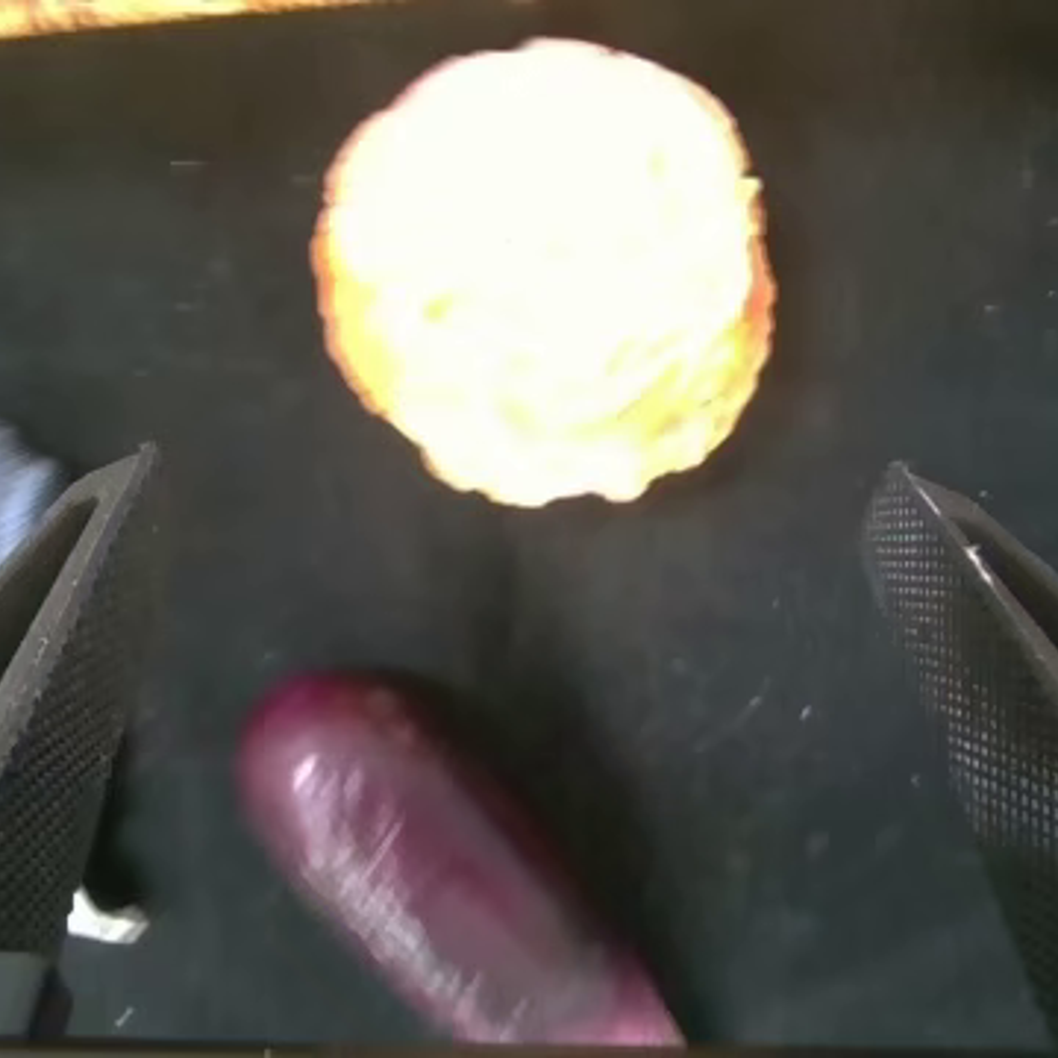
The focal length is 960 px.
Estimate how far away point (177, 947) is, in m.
0.228
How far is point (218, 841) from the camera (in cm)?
22.1
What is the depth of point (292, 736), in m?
0.180
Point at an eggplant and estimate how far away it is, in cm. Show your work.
Location: (415, 862)
Edge pixels: (371, 959), (522, 823)
Apparent size = √((522 − 371)² + (959 − 823)²) = 203 px
Real size ≈ 4.0 cm
Distance = focal length × real size ÷ apparent size = 960 × 4.0 ÷ 203 = 18.9 cm
